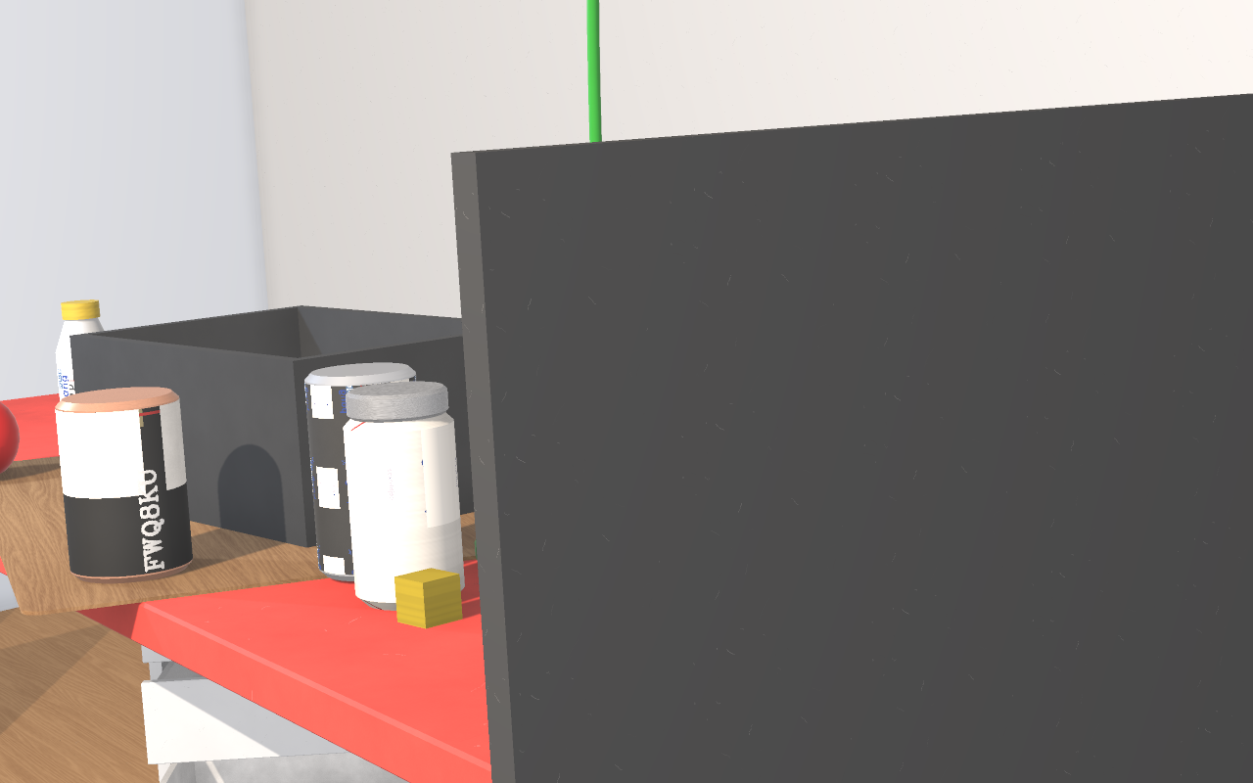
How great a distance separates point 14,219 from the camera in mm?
4876

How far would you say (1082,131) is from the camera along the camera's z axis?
1037 millimetres

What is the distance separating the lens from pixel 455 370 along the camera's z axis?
1458 mm

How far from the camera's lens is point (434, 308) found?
4.970 metres

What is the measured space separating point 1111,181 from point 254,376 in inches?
23.72

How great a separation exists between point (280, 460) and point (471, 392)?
54.1 cm

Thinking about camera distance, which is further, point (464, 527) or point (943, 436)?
point (464, 527)

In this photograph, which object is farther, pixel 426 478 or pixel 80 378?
pixel 80 378

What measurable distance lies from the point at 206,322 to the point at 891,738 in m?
0.818

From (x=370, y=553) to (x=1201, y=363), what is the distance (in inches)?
18.06

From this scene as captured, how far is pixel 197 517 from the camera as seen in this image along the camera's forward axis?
4.896ft

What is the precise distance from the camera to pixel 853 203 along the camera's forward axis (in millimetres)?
964

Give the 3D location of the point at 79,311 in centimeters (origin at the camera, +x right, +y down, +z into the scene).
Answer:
(-43.8, -6.4, 175.2)

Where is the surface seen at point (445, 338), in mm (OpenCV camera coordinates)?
(-120, -35, 1452)

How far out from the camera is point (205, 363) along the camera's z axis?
1.456 m

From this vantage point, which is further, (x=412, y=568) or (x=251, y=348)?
(x=251, y=348)

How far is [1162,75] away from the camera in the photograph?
3.624 metres
